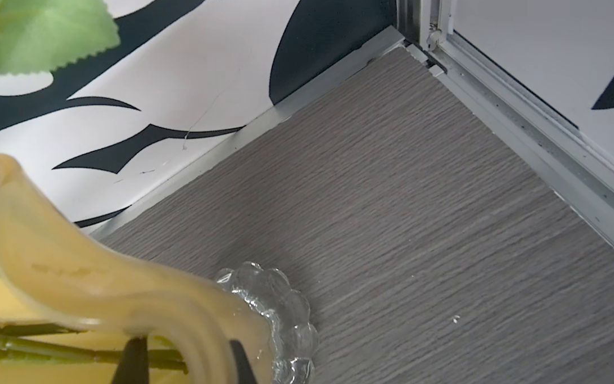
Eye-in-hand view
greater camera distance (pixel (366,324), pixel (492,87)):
pixel (492,87)
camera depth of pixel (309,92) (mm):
371
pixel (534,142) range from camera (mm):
338
